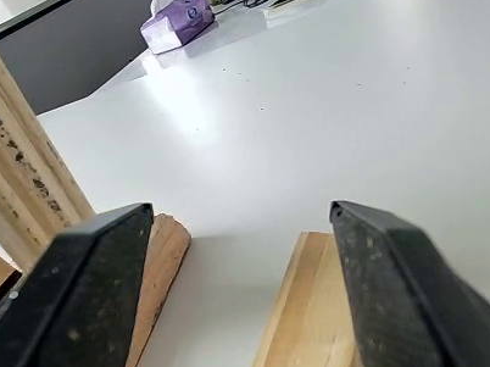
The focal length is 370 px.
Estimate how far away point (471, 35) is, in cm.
24.8
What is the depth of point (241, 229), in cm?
20.4
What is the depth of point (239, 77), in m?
0.406
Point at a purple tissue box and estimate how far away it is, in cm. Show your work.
Position in the image: (185, 16)
Endpoints: (148, 43), (208, 3)
Size in the image = sqrt((208 - 148)^2 + (43 - 3)^2) = 72 px
True size: about 14.3 cm
Depth = focal length * true size / size in the image = 370 * 14.3 / 72 = 73.5 cm
